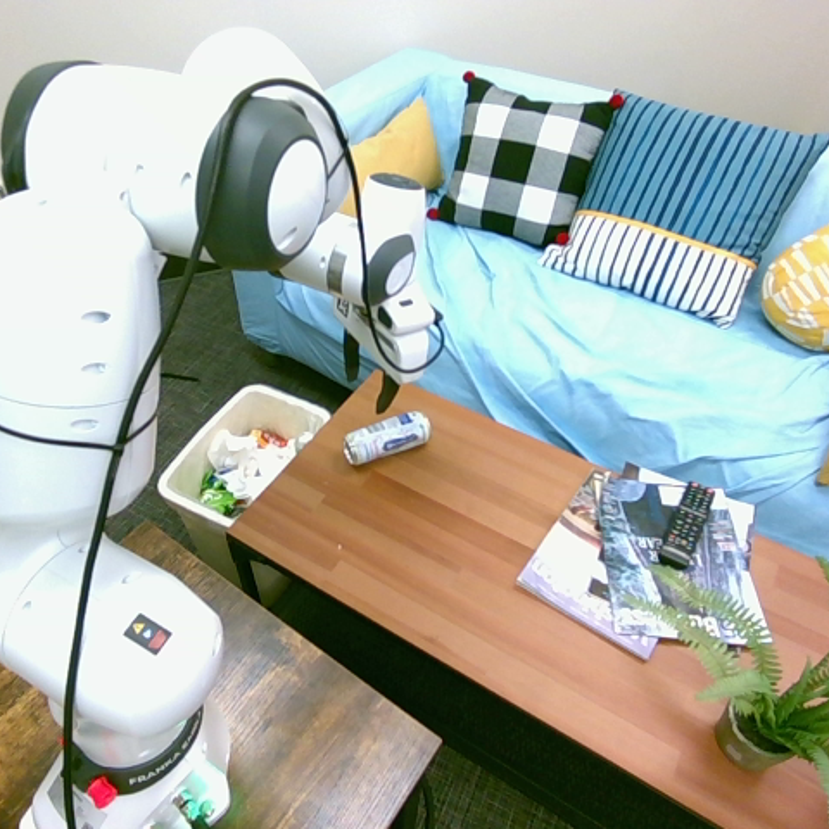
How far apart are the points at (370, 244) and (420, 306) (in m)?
0.151
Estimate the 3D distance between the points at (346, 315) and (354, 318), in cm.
2.5
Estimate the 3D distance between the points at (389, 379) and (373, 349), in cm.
4.7
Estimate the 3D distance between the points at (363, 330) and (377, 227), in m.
0.216
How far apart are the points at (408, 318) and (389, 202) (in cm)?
15.1
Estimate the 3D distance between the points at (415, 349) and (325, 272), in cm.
17.7
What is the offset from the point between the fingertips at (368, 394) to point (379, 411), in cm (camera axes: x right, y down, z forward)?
1.5, 2.7, -3.8
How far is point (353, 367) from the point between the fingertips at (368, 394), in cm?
5.0
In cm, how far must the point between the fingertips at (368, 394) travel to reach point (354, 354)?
6.5
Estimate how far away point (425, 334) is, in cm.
91.8
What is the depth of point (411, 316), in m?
0.895
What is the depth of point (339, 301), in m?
1.031
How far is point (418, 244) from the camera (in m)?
0.880
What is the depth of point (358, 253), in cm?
78.5
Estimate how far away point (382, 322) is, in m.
0.908
